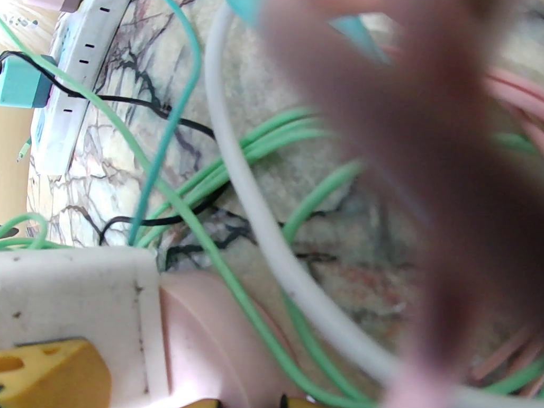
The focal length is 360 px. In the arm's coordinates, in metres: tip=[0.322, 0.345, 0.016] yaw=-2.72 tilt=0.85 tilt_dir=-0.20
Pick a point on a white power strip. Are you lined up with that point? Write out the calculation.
White power strip: pixel (84, 35)
Where the gripper would land, going straight down: (264, 383)
Offset right in the image: about -0.170 m
Offset up in the image: about 0.167 m
Image right, in the arm's axes = (cos(yaw), sin(yaw)) = (cos(-2.72), sin(-2.72)) = (-0.912, -0.409)
Image up, in the arm's axes = (-sin(yaw), cos(yaw)) = (0.409, -0.912)
Move = offset right * image right + offset up * image up = -0.170 * (-0.912, -0.409) + 0.167 * (0.409, -0.912) = (0.223, -0.083) m
New position = tip + move = (0.322, 0.345) + (0.223, -0.083) = (0.545, 0.262) m
Length of the move = sqrt(0.223^2 + (-0.083)^2) = 0.238 m
Lined up (within 0.02 m)? 0.238 >= 0.02, so no
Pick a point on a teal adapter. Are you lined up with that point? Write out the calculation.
Teal adapter: pixel (23, 85)
Where the gripper would land, going straight down: (264, 383)
Offset right in the image: about -0.221 m
Offset up in the image: about 0.140 m
Image right, in the arm's axes = (cos(yaw), sin(yaw)) = (cos(-2.72), sin(-2.72)) = (-0.912, -0.409)
Image up, in the arm's axes = (-sin(yaw), cos(yaw)) = (0.409, -0.912)
Move = offset right * image right + offset up * image up = -0.221 * (-0.912, -0.409) + 0.140 * (0.409, -0.912) = (0.259, -0.037) m
New position = tip + move = (0.322, 0.345) + (0.259, -0.037) = (0.581, 0.308) m
Length of the move = sqrt(0.259^2 + (-0.037)^2) = 0.262 m
Lined up (within 0.02 m)? 0.262 >= 0.02, so no
